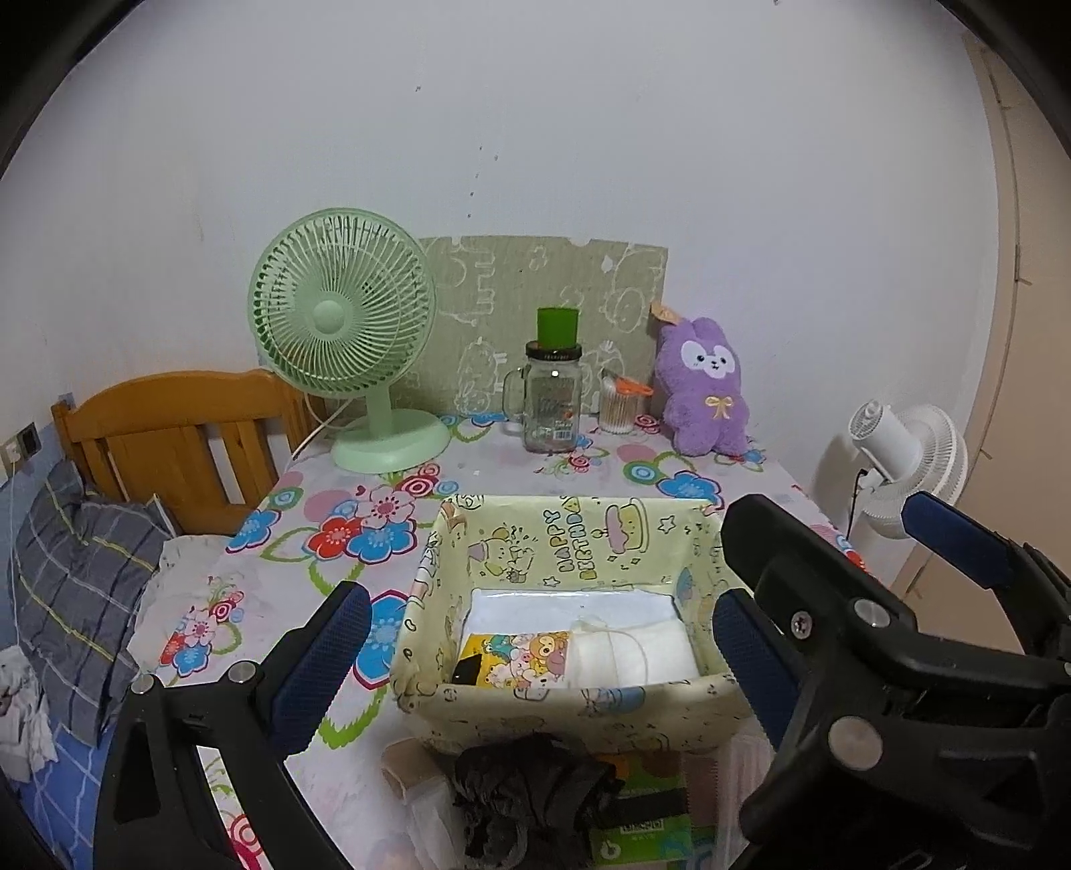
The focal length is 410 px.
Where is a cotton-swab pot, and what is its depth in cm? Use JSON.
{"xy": [620, 405], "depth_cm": 58.6}
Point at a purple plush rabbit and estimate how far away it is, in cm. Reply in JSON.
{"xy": [707, 389], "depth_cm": 53.5}
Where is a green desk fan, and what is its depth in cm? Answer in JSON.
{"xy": [349, 335], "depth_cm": 36.9}
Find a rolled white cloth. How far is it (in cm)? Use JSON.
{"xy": [636, 656], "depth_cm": 23.3}
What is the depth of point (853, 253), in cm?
53.8
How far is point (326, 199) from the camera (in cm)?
46.3
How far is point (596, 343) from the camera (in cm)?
62.1
